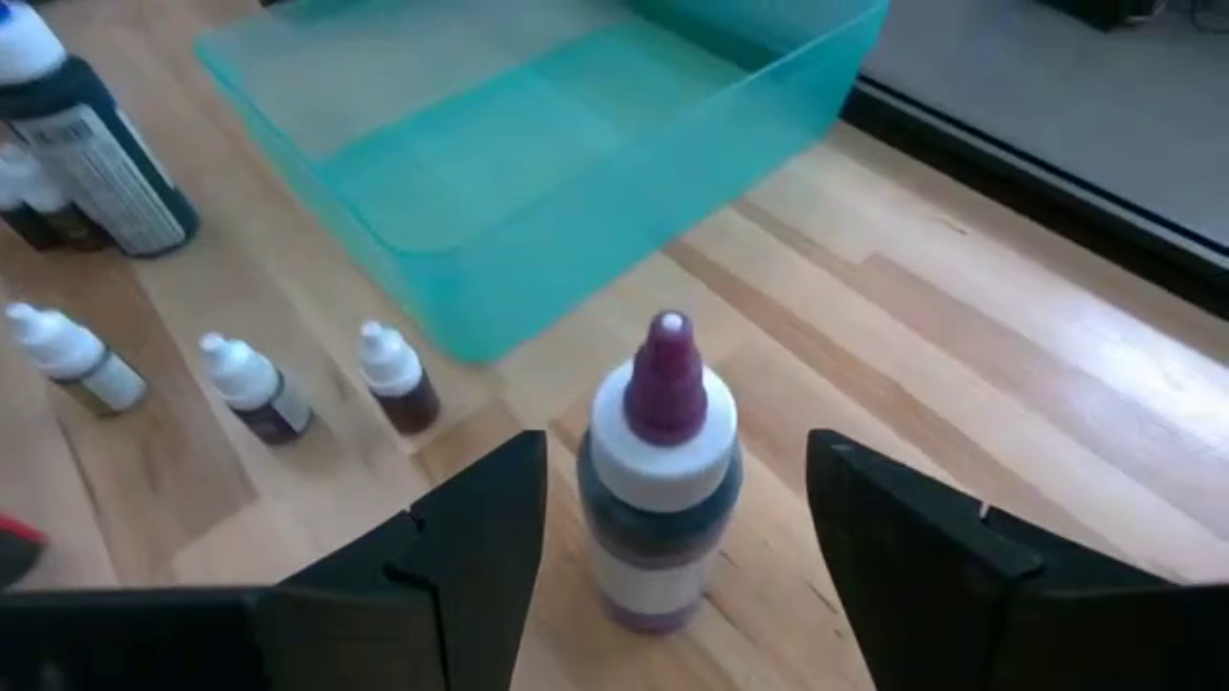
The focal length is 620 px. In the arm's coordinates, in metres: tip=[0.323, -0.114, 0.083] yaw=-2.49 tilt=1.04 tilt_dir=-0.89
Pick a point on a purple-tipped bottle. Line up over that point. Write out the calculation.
Purple-tipped bottle: pixel (663, 480)
Spot straight below the gripper: (685, 453)
Offset right in the image ~ -0.004 m
Offset up in the image ~ -0.003 m
Image right, in the arm's axes = (cos(yaw), sin(yaw)) = (cos(-2.49), sin(-2.49)) = (-0.795, -0.606)
Image up, in the arm's axes = (-sin(yaw), cos(yaw)) = (0.606, -0.795)
Move = offset right * image right + offset up * image up = -0.004 * (-0.795, -0.606) + (-0.003) * (0.606, -0.795) = (0.001, 0.005) m
Target = tip + move = (0.323, -0.114) + (0.001, 0.005) = (0.324, -0.109) m
Distance to move = sqrt(0.001**2 + 0.005**2) = 0.005 m
Lined up before moving (within 0.02 m)? 0.005 < 0.02, so yes
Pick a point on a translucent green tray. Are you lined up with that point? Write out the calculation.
Translucent green tray: pixel (557, 154)
Spot straight below the gripper: (685, 453)
Offset right in the image ~ -0.049 m
Offset up in the image ~ 0.224 m
Image right, in the arm's axes = (cos(yaw), sin(yaw)) = (cos(-2.49), sin(-2.49)) = (-0.795, -0.606)
Image up, in the arm's axes = (-sin(yaw), cos(yaw)) = (0.606, -0.795)
Move = offset right * image right + offset up * image up = -0.049 * (-0.795, -0.606) + 0.224 * (0.606, -0.795) = (0.175, -0.148) m
Target = tip + move = (0.323, -0.114) + (0.175, -0.148) = (0.498, -0.262) m
Distance to move = sqrt(0.175**2 + (-0.148)**2) = 0.229 m
Lined up (within 0.02 m)? 0.229 >= 0.02, so no
